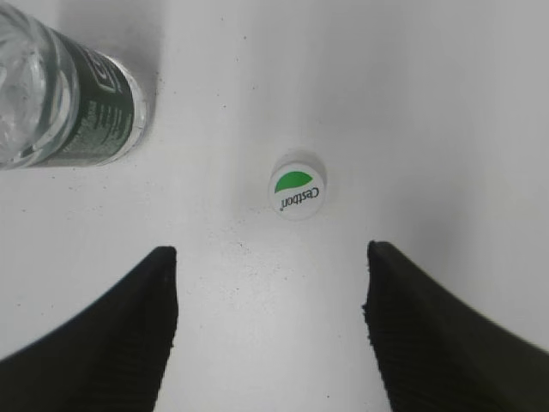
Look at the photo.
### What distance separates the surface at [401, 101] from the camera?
Roughly 22.8 centimetres.

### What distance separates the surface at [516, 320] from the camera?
Roughly 23.6 centimetres.

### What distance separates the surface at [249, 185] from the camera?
Roughly 23.8 centimetres.

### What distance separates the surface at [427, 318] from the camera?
Roughly 8.1 centimetres.

